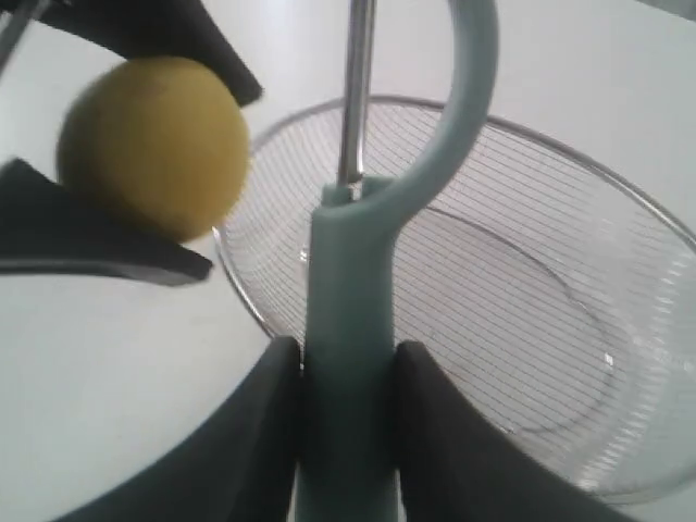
distance the surface at (122,201) to the surface at (489,213) (inches) ... 11.4
the lemon at (156,147) depth (from camera) (inches) ... 5.5
farther from lens, the surface at (597,221) or the peeler at (359,295) ... surface at (597,221)
more distant of the surface at (122,201) / the surface at (526,82) ... surface at (526,82)
distance from camera to the surface at (678,19) (inches) ... 20.8
